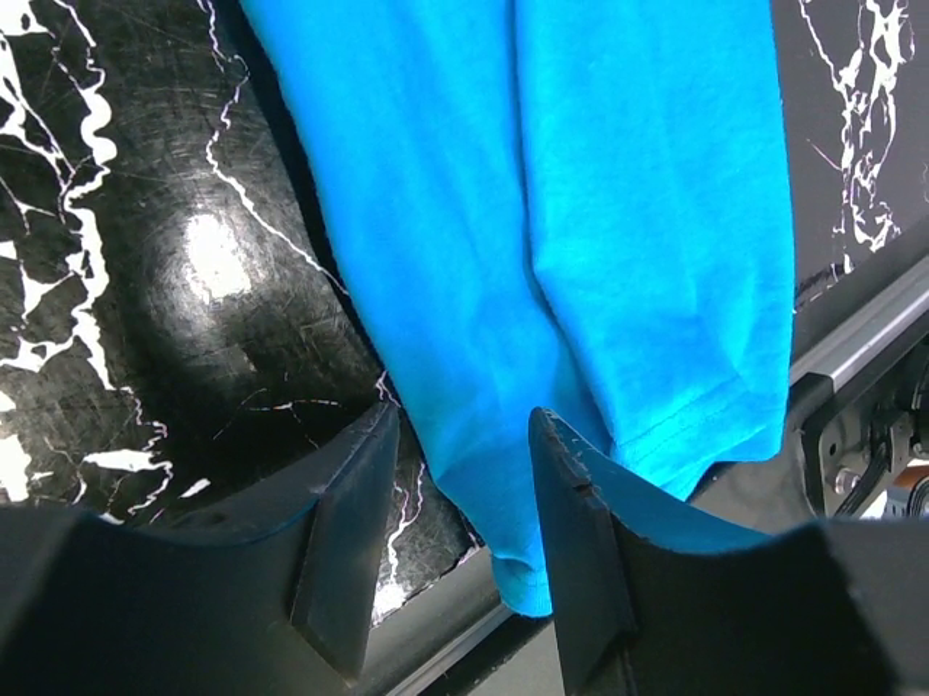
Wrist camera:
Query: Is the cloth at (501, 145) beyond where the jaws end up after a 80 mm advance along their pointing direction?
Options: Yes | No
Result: No
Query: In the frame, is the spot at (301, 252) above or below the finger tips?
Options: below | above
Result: above
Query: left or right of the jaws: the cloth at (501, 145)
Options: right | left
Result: right
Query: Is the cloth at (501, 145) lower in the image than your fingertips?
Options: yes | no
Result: no
